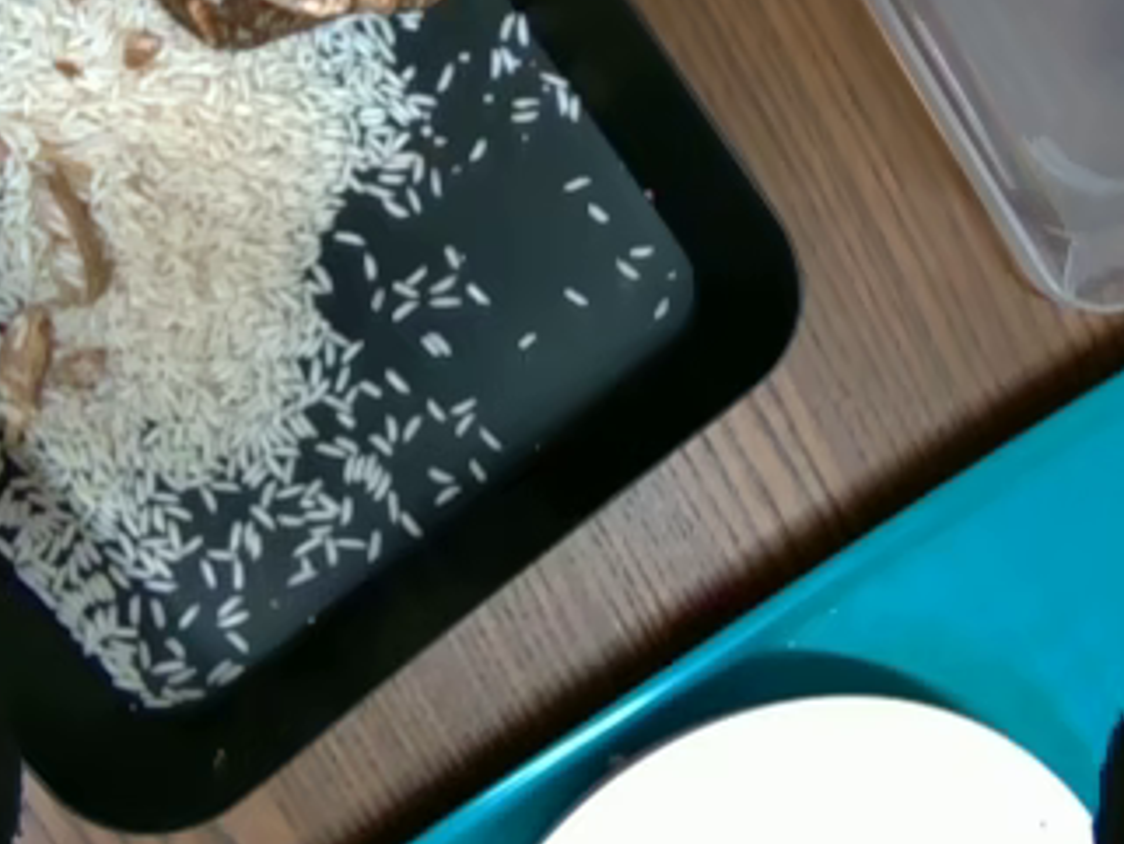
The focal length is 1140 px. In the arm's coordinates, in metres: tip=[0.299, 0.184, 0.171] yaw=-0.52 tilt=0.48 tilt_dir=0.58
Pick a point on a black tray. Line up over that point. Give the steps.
Black tray: pixel (152, 768)
Spot straight below the gripper: (388, 467)
Error right in the image ≈ -0.050 m
Error up in the image ≈ -0.061 m
Image right, in the arm's axes = (cos(yaw), sin(yaw)) = (cos(-0.52), sin(-0.52)) = (0.868, -0.497)
Image up, in the arm's axes = (-sin(yaw), cos(yaw)) = (0.497, 0.868)
Move = error right × image right + error up × image up = -0.050 × (0.868, -0.497) + (-0.061) × (0.497, 0.868) = (-0.074, -0.028) m
New position = tip + move = (0.299, 0.184) + (-0.074, -0.028) = (0.225, 0.156) m
Distance to move = √((-0.074)² + (-0.028)²) = 0.079 m
Lined up before moving (within 0.02 m)? 0.079 ≥ 0.02, so no
